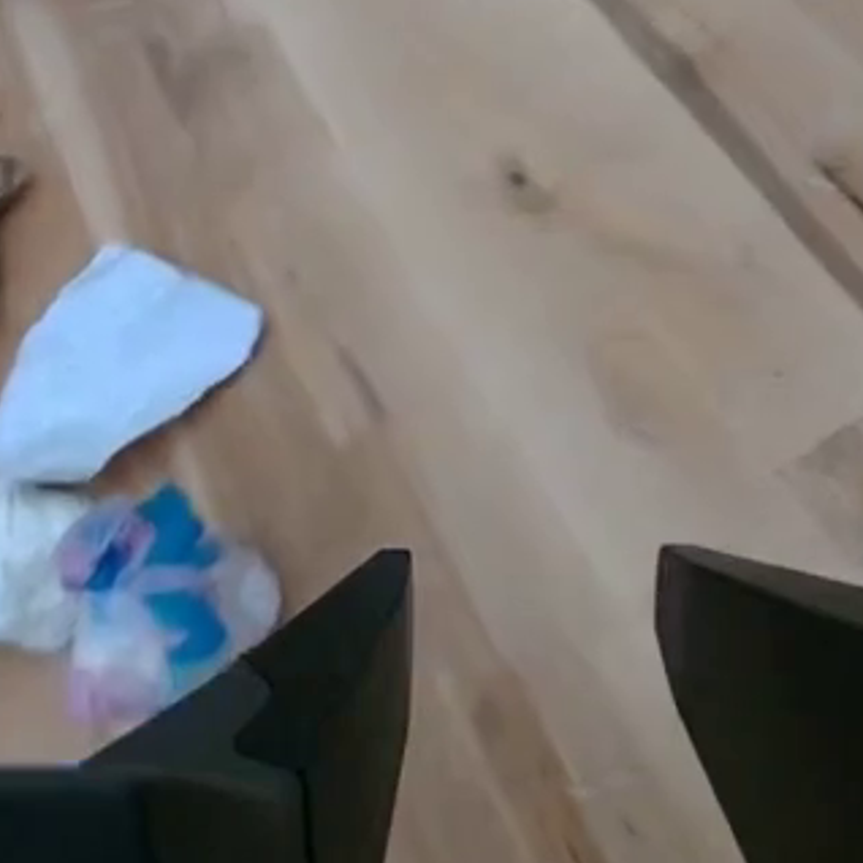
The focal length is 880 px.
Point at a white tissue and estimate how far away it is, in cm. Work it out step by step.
Position in the image: (142, 337)
Edges: (3, 477), (200, 279)
Apparent span = sqrt((200 - 3)**2 + (477 - 279)**2) = 279 px
Physical span ~ 8.3 cm
Depth = focal length * physical span / apparent span = 880 * 8.3 / 279 = 26.2 cm
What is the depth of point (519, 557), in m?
0.220
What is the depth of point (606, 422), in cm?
22.6
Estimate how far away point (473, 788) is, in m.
0.204
